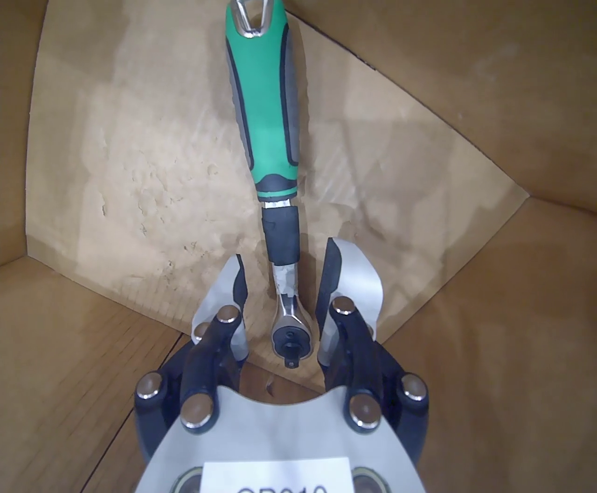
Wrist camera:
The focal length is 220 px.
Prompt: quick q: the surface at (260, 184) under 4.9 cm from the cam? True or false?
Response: False.

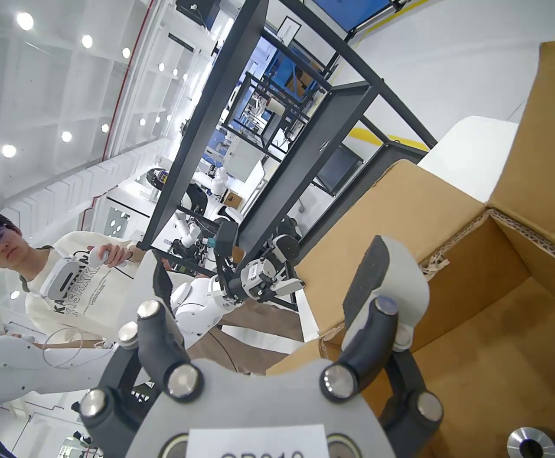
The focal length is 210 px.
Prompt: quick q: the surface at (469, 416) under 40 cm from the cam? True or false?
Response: True.

